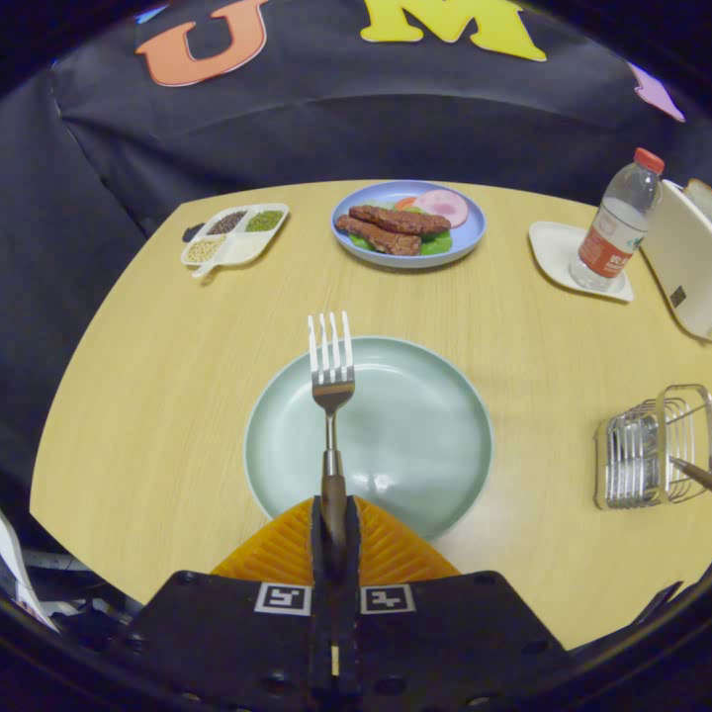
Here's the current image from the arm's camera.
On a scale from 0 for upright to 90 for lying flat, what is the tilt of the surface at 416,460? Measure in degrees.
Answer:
87
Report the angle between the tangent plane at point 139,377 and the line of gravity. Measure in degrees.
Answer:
90
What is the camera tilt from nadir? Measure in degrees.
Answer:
28
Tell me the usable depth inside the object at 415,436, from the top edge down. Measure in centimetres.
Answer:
1.9
